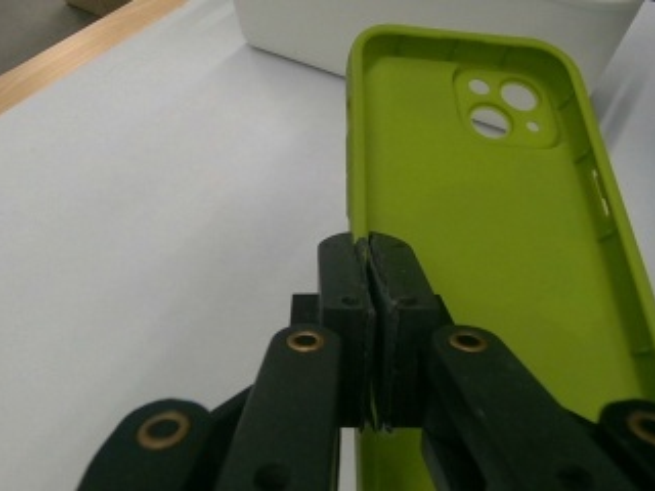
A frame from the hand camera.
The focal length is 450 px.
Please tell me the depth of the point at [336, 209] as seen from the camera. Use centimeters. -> The depth is 26.4 cm.
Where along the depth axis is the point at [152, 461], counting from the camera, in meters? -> The depth is 0.051 m.
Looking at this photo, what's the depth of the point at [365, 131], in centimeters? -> The point at [365, 131] sits about 12.4 cm away.
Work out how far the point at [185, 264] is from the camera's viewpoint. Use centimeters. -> 24.7 cm.
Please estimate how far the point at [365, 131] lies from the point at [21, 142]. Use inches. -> Approximately 12.2 in.
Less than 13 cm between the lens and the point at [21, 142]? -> No.
